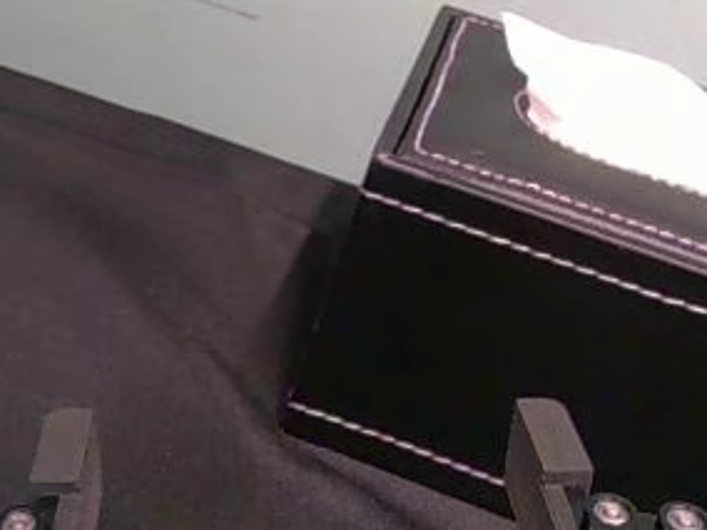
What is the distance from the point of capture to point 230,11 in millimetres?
659

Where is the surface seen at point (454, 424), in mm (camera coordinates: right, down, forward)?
(27, 43, 271)

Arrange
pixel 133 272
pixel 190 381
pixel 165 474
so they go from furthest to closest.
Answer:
pixel 133 272, pixel 190 381, pixel 165 474

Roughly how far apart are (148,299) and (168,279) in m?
0.014

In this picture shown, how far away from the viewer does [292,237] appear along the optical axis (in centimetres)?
36.7

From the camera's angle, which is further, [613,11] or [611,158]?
[613,11]

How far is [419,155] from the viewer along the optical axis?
24.1 cm

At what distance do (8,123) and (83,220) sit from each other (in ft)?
0.227

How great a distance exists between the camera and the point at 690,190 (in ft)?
0.879

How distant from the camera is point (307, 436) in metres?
0.285

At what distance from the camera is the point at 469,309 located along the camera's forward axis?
0.821ft

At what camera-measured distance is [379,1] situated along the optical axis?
2.085ft

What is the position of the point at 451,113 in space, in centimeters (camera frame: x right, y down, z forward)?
(2.6, -4.1, 26.7)

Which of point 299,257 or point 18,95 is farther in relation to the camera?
point 18,95

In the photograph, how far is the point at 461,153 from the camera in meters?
0.248

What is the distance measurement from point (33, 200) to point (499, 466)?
0.185 meters

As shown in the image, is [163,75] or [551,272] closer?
[551,272]

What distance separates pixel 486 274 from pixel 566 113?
5.9 cm

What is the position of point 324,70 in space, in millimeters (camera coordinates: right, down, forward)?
(-20, -132, 668)

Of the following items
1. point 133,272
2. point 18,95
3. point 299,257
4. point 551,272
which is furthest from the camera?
point 18,95

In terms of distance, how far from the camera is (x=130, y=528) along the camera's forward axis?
243mm

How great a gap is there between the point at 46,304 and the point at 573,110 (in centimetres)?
16.7

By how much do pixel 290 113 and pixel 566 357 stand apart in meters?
0.468
